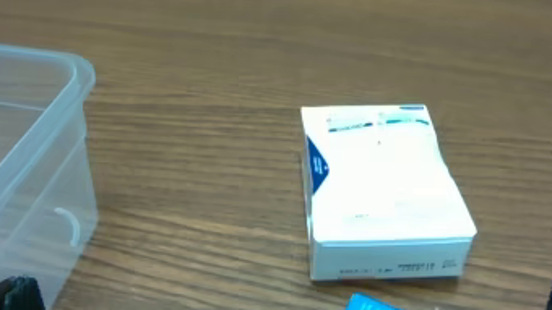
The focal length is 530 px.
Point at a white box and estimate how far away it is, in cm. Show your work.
Pixel: (390, 221)
Endpoints: (306, 194), (457, 189)
Apparent size = sqrt((457 - 306)**2 + (194 - 189)**2) = 151 px
Actual size ~ 7.9 cm
Depth = focal length * actual size / apparent size = 530 * 7.9 / 151 = 27.7 cm
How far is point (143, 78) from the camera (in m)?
0.418
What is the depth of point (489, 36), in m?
0.500
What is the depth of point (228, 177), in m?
0.332
